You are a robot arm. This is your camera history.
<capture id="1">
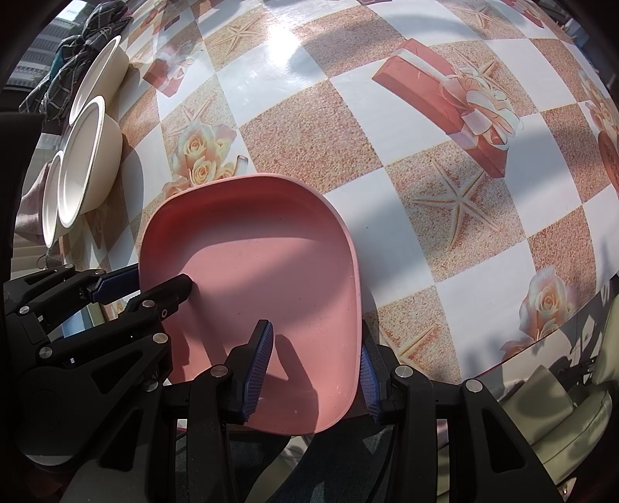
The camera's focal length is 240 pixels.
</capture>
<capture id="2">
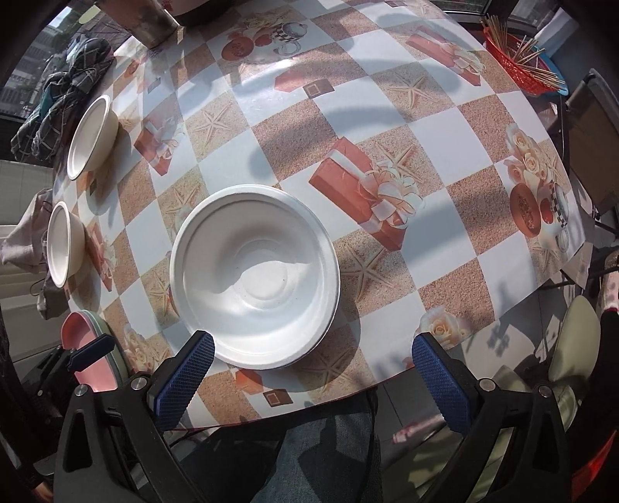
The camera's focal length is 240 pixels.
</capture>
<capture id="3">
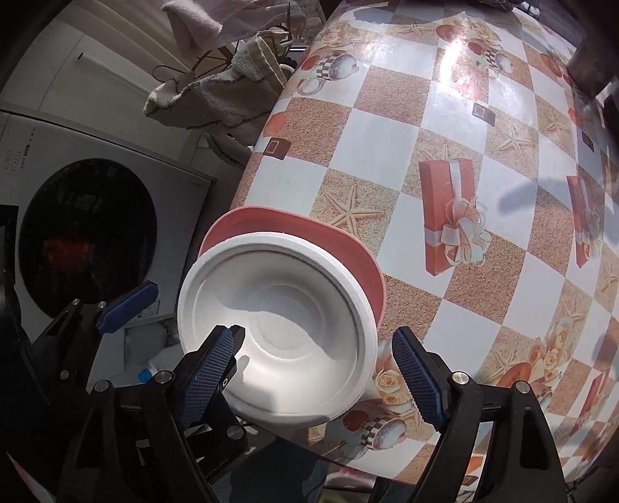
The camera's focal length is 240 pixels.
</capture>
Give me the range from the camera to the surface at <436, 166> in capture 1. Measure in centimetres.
10.1 cm

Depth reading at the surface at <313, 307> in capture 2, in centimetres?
16.3 cm

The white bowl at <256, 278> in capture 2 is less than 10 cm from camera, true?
no

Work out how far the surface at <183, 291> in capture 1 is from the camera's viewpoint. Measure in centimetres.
13.2 cm

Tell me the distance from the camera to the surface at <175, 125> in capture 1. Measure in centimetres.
13.9 cm

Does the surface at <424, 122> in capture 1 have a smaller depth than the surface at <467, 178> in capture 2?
yes

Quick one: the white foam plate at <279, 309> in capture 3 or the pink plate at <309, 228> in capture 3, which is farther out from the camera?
the white foam plate

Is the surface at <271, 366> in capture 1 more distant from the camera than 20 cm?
no

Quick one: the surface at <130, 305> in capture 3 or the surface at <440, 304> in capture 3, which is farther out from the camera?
the surface at <440, 304> in capture 3

